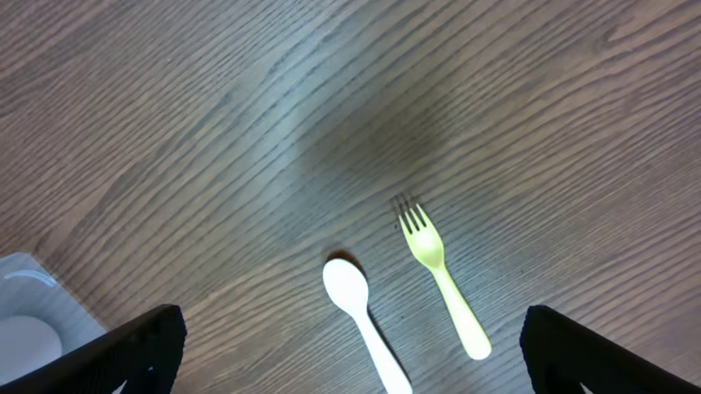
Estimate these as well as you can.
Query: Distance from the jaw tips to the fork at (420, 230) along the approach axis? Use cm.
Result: 17.1 cm
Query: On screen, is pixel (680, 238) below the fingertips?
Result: No
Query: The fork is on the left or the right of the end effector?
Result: Right
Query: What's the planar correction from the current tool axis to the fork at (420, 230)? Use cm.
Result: 5.6 cm right, then 7.0 cm down
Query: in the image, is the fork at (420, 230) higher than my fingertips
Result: Yes
